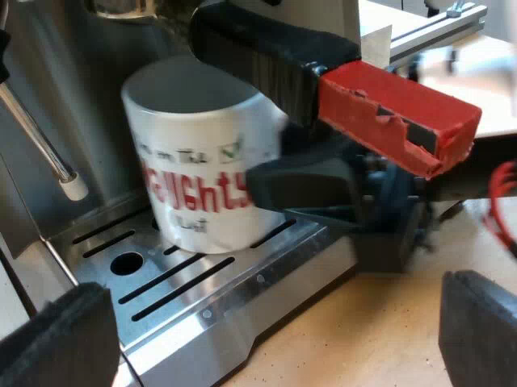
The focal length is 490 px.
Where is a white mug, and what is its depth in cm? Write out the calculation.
Position in the image: (202, 154)
Endpoints: (142, 170), (282, 133)
Apparent size = sqrt((282 - 142)^2 + (170 - 133)^2) = 145 px
Physical size ≈ 8.0 cm
Depth = focal length * physical size / apparent size = 490 * 8.0 / 145 = 27.0 cm
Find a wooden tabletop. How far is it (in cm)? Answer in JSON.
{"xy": [380, 331], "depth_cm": 30.8}
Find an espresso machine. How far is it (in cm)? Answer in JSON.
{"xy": [73, 72], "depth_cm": 27.6}
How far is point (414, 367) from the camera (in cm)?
28.8
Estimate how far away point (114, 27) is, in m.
0.278
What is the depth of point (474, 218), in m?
0.382
